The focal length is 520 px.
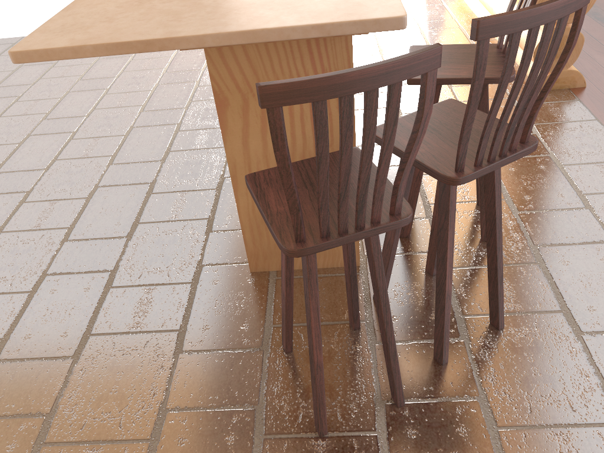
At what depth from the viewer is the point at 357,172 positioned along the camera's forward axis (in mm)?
1602

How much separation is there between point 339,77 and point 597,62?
397 cm

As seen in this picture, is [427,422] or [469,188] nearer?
[427,422]

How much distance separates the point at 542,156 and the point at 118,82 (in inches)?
143

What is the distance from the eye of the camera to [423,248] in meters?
2.58

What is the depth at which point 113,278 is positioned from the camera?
2.63 metres

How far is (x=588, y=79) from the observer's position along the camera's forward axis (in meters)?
3.90

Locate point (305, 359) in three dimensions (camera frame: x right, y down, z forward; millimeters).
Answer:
(13, 539, 2119)

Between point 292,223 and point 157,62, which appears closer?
point 292,223

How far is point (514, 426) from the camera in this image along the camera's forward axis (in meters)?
1.81

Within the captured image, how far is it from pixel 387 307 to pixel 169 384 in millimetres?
976

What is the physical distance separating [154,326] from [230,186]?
1.13 meters

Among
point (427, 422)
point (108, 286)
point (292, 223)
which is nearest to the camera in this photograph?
point (292, 223)

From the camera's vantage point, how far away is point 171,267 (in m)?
2.65

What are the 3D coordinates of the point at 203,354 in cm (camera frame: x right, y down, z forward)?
(-41, 54, 219)

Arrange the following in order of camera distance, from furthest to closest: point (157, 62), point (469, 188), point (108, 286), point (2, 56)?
point (2, 56)
point (157, 62)
point (469, 188)
point (108, 286)

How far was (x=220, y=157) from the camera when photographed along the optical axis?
11.5 feet

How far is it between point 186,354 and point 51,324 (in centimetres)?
71

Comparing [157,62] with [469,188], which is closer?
[469,188]

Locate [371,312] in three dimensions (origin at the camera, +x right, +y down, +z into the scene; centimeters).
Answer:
(31, 37, 229)

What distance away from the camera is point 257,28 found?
59.6 inches

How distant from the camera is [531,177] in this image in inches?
117

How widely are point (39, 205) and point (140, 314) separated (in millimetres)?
1315
